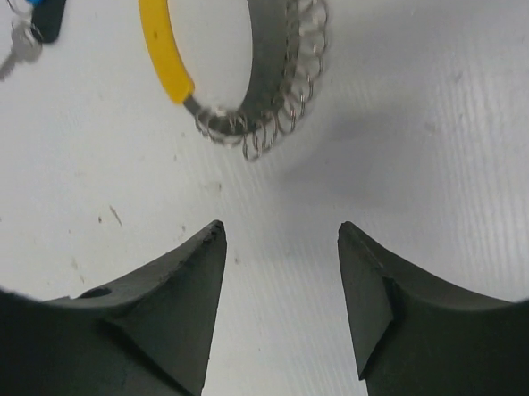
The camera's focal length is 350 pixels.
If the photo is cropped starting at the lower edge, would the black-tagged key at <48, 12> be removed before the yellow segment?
no

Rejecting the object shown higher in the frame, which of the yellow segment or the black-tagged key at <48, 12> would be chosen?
the yellow segment

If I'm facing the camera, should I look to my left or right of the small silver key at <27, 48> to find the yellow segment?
left

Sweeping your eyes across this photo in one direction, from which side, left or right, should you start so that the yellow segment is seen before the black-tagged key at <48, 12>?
right

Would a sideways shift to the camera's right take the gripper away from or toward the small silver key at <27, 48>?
away from

